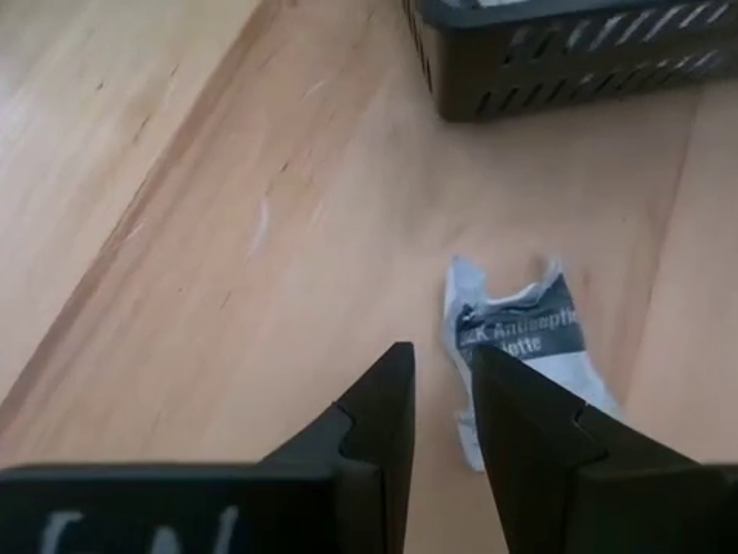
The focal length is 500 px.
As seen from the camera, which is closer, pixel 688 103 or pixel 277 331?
pixel 277 331

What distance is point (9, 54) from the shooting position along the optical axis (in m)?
0.149

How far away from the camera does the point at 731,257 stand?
0.131 metres

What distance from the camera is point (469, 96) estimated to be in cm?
12.2

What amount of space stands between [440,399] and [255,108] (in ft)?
0.312

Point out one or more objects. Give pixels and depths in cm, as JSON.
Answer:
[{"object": "black basket", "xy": [629, 63], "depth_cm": 12.1}, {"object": "crumpled white-and-blue sachet", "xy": [521, 342], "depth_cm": 11.4}]

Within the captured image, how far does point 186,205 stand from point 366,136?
52 millimetres

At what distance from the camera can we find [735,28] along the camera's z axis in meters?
0.111

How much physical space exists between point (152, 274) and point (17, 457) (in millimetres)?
50

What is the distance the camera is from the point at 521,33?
3.84 inches

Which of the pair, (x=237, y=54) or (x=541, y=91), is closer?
(x=541, y=91)

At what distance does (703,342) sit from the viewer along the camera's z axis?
12.4 cm

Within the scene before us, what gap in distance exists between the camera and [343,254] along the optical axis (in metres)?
0.131

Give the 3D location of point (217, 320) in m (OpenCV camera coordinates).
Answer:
(-0.037, 0.011, 0.126)

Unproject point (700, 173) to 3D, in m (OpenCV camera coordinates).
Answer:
(0.097, -0.031, 0.139)

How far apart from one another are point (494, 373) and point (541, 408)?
16 millimetres

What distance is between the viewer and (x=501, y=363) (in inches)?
3.57
